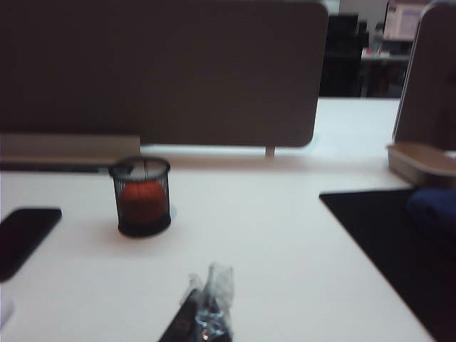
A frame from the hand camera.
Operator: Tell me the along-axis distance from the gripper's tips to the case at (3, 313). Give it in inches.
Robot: 6.1
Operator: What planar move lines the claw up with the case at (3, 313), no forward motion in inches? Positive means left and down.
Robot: 9.9, 9.6
